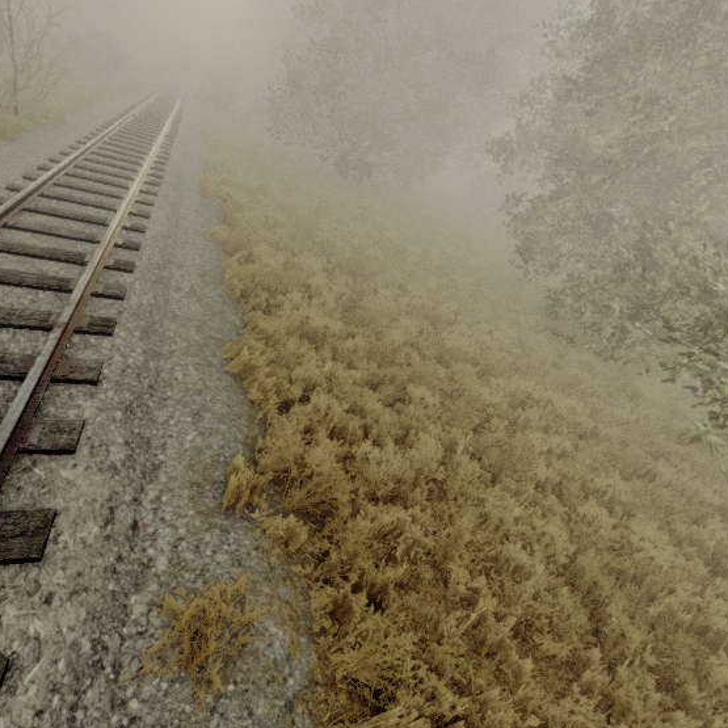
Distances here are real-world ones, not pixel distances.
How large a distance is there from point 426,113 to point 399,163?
6.62 m

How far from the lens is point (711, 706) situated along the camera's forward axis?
4.02 metres

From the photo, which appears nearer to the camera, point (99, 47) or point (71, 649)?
point (71, 649)

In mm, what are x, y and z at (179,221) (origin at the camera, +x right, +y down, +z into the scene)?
(-4412, -3418, 9864)

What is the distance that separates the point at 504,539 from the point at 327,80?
69.5ft

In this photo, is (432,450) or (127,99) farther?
(127,99)

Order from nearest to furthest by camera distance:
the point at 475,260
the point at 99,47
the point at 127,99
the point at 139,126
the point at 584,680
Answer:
the point at 584,680 → the point at 475,260 → the point at 139,126 → the point at 127,99 → the point at 99,47

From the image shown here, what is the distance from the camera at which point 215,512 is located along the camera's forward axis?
375cm

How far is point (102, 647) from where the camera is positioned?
2654 mm

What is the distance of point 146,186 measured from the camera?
10.9 meters

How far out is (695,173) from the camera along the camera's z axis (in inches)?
425

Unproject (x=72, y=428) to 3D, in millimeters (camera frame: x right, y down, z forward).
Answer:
(-2630, 576, 3767)

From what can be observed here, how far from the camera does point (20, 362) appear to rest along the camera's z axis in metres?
4.22

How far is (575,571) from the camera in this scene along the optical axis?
16.5 feet

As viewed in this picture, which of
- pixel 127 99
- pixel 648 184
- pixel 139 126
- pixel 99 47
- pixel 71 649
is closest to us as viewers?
pixel 71 649

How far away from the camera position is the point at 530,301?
49.2ft

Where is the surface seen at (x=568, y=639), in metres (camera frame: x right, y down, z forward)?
(1.96, 2.64, 4.13)

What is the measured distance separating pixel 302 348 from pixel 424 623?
4.05m

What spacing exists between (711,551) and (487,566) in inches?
154

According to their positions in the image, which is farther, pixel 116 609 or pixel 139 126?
pixel 139 126

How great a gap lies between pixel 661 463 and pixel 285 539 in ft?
21.9

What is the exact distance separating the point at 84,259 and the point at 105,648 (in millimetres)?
5798
